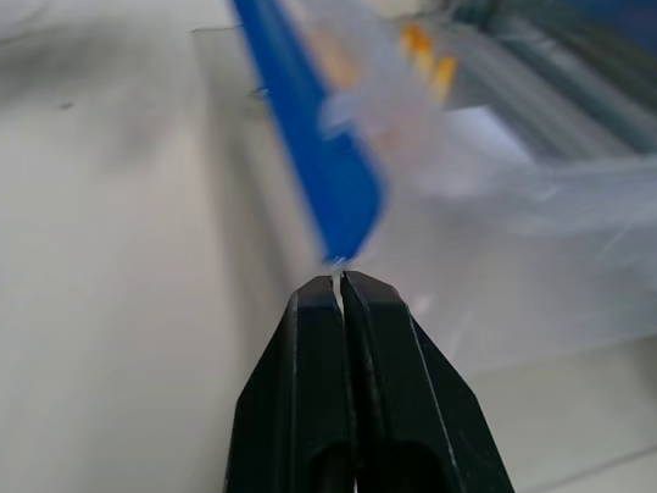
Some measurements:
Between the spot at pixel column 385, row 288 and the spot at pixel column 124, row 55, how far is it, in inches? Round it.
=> Straight line: 11 in.
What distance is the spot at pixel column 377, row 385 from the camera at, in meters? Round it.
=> Somewhere near 0.06 m.
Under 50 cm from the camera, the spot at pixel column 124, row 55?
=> Yes
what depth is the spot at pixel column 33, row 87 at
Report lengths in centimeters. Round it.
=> Looks like 26 cm.
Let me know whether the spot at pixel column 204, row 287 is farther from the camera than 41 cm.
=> No
